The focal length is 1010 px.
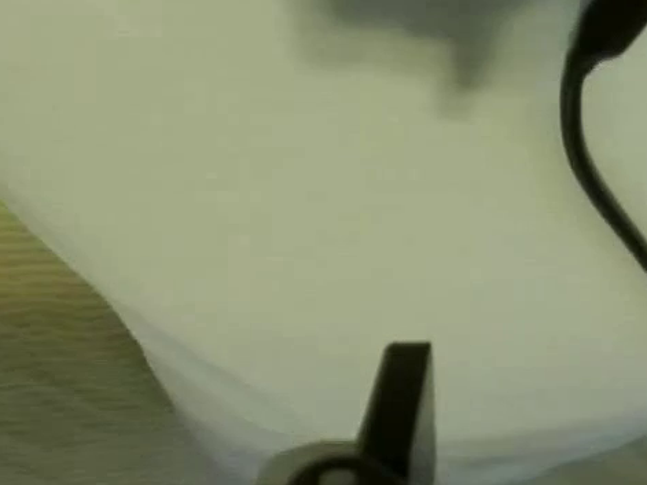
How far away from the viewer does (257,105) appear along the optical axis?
233mm

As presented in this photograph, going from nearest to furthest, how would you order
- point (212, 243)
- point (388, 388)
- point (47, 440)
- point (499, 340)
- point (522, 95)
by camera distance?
1. point (388, 388)
2. point (522, 95)
3. point (212, 243)
4. point (499, 340)
5. point (47, 440)

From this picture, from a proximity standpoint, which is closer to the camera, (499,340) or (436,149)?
(436,149)

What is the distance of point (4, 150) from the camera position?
0.255 m

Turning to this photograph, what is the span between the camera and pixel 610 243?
273 millimetres

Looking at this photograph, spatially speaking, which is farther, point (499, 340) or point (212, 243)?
point (499, 340)

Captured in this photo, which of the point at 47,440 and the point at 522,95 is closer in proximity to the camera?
the point at 522,95

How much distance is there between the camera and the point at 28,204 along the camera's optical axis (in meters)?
0.273

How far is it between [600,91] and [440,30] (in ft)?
0.142

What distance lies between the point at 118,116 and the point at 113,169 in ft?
0.057

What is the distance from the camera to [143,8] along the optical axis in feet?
0.709

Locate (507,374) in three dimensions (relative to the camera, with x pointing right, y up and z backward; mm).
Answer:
(59, -43, -320)

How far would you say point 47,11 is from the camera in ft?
0.718

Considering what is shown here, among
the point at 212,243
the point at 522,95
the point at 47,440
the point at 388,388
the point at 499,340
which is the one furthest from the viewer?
the point at 47,440

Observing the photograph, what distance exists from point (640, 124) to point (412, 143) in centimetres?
5.7

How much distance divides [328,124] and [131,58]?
0.146 feet

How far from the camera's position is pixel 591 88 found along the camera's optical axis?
23.1cm

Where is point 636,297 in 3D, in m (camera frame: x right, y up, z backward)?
(0.094, -0.017, -0.294)

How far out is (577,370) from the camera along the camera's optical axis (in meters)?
0.322

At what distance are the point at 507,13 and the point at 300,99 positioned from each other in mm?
51

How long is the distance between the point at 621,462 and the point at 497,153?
0.515 m

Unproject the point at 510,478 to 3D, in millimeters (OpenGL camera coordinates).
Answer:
(79, -100, -420)

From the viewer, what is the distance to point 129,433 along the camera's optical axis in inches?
24.64
